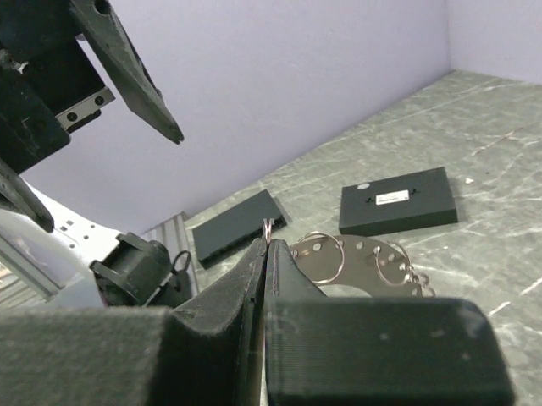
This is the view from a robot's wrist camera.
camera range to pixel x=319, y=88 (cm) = 77.0
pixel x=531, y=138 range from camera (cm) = 54.5
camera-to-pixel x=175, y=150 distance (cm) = 73.0
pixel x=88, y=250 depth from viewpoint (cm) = 45.6
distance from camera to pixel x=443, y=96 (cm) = 75.2
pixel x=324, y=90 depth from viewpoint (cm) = 77.5
